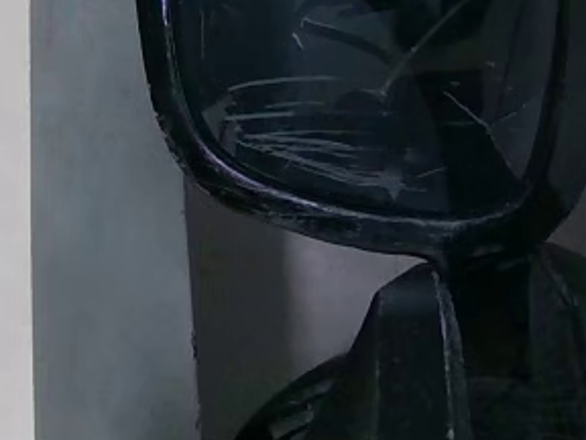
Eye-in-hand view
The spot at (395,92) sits 0.092 metres from the camera.
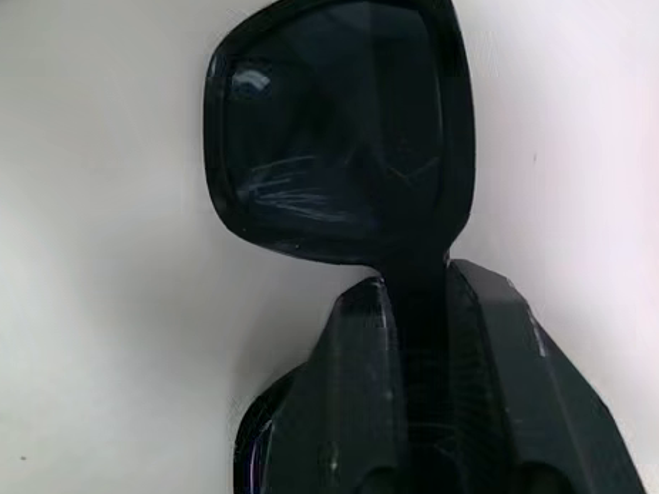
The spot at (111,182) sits 0.107 metres from the camera.
